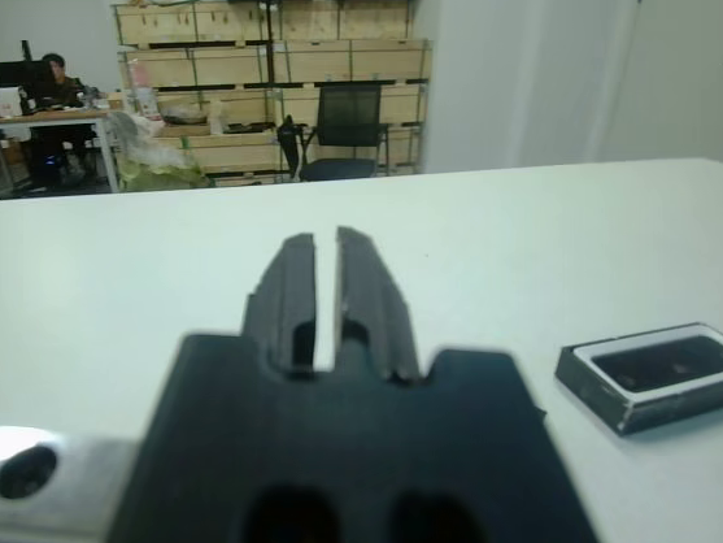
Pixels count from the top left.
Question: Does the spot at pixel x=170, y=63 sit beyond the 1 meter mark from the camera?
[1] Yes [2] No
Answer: 1

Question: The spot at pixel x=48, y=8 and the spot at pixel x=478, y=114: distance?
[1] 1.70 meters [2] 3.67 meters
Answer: 2

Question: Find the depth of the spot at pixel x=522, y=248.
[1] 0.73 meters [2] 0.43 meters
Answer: 2

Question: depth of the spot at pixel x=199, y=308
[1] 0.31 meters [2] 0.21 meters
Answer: 1

